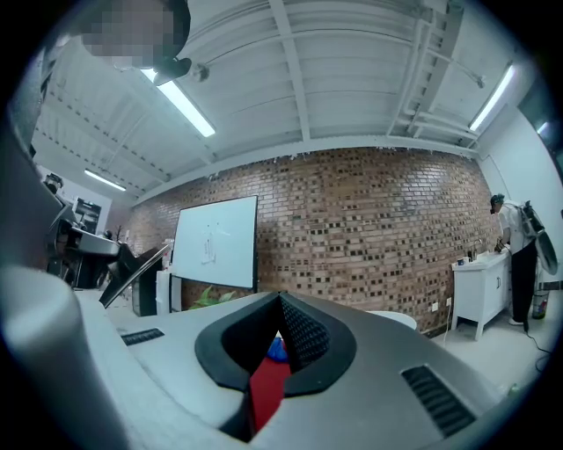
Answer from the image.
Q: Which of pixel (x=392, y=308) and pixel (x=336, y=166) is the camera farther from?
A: Pixel (x=336, y=166).
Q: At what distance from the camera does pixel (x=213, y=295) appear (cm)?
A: Around 155 centimeters.
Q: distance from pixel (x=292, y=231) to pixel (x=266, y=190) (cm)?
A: Around 67 centimeters.
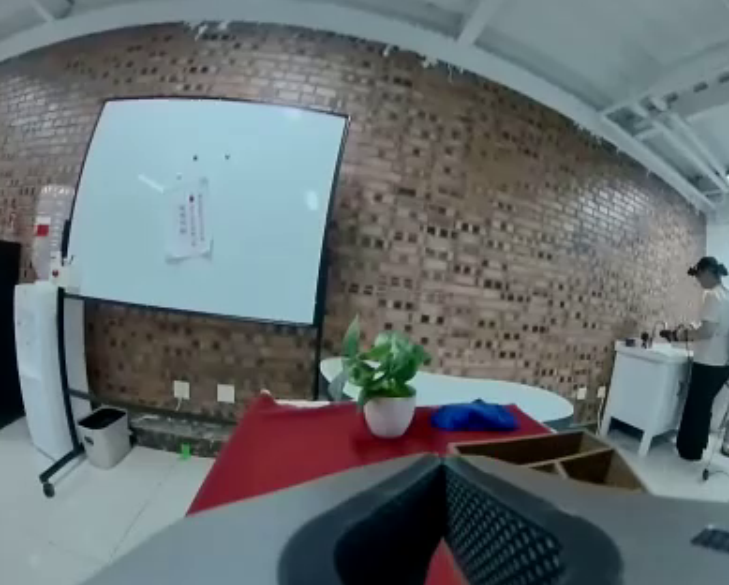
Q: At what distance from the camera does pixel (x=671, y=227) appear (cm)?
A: Around 189 centimeters.
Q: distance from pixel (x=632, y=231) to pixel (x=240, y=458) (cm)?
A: Around 301 centimeters.
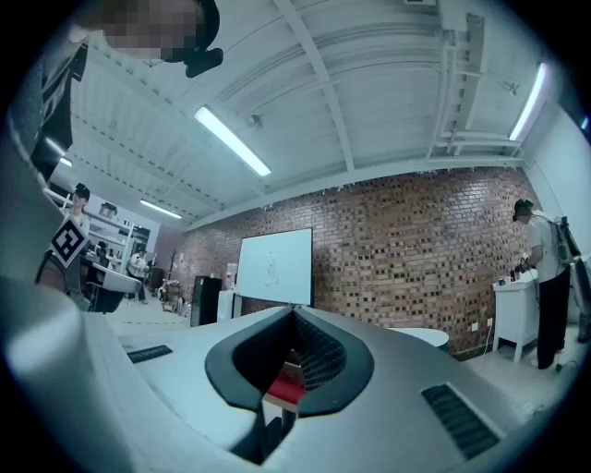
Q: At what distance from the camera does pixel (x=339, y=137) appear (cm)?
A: Around 164 centimeters.
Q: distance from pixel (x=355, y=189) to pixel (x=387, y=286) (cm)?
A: Around 145 centimeters.
